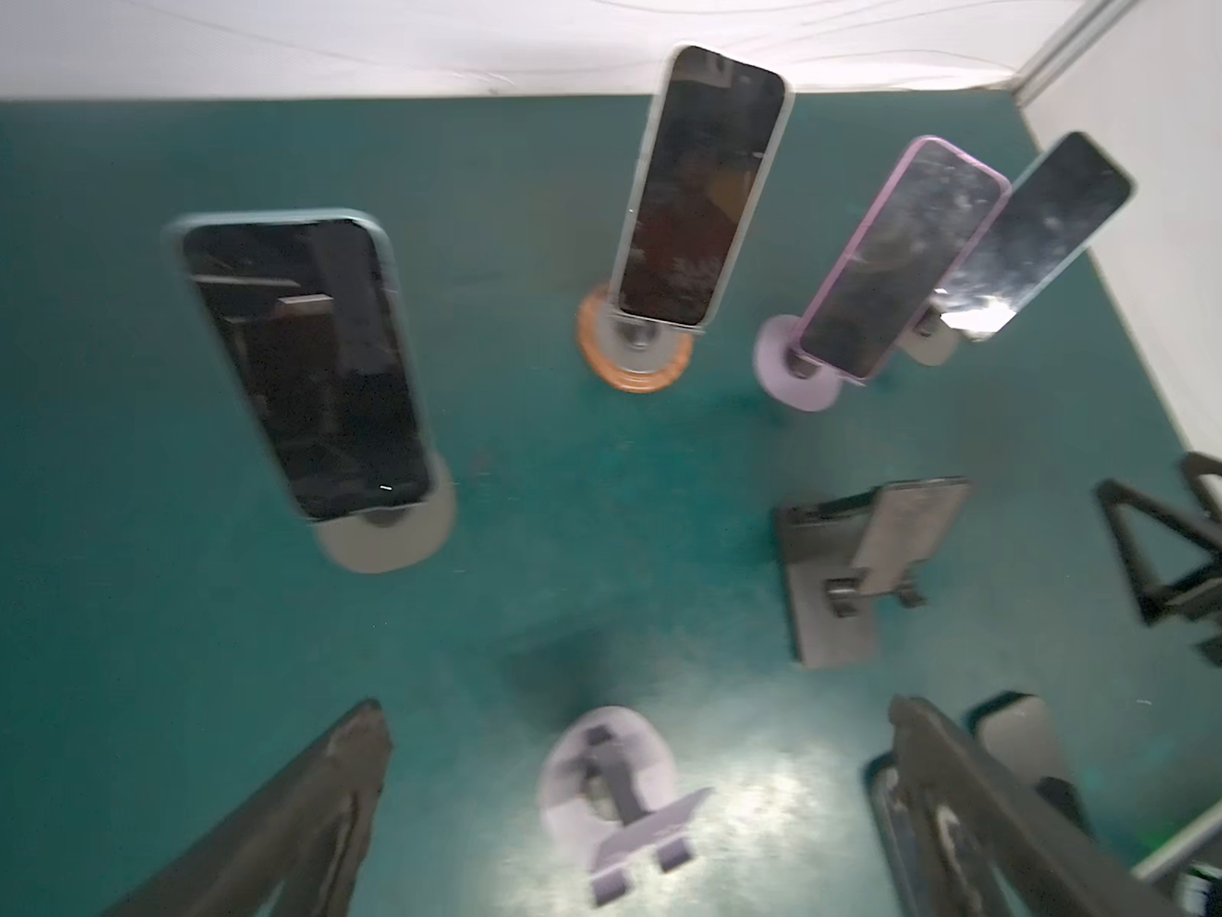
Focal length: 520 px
Camera distance of the phone at 722,103 (cm)? Answer: approx. 27.4 centimeters
i wonder if the phone at 722,103 is wider than 10 centimeters
Answer yes or no. Answer: no
Taking depth into account, what's the distance between the gray stand at 386,539 and the phone at 722,103 (cm)? Answer: approx. 31.5 centimeters
